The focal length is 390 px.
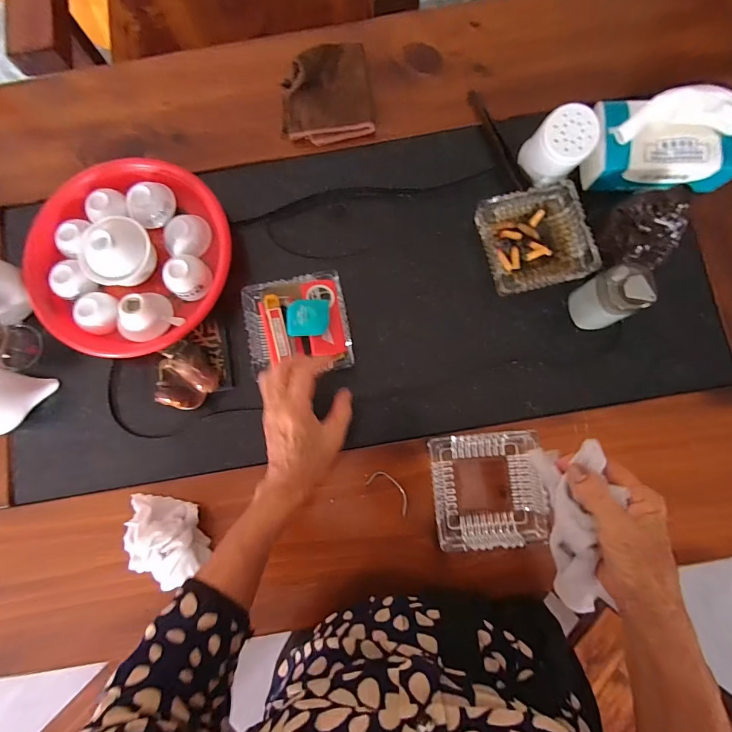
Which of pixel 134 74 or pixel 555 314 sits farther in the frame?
pixel 134 74

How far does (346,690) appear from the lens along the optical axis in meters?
0.28

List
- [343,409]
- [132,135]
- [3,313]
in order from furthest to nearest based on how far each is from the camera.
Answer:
[132,135] > [3,313] > [343,409]

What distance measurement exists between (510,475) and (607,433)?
0.412 ft

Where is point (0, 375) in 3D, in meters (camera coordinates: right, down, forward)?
(-0.433, 0.012, 0.461)

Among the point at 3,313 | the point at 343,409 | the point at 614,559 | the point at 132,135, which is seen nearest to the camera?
the point at 614,559

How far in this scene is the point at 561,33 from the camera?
0.55 metres

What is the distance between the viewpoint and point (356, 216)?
518 mm

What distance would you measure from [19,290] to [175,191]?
0.23 m

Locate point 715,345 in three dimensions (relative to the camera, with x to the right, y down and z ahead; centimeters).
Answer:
(42.8, -2.5, 47.6)

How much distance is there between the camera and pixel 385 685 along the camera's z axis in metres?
0.28

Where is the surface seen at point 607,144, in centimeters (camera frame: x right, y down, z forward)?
(28.2, -25.9, 45.4)

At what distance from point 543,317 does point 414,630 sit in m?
0.37

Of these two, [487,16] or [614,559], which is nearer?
[614,559]

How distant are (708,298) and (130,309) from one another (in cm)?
71.0

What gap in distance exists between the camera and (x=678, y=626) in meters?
0.27

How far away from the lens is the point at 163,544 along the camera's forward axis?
424 millimetres

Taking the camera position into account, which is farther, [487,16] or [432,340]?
[487,16]

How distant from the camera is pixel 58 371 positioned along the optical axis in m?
0.52

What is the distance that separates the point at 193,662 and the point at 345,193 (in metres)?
0.52

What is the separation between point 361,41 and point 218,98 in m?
0.21

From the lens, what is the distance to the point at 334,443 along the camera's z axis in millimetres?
364

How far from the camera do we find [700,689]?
0.26 m
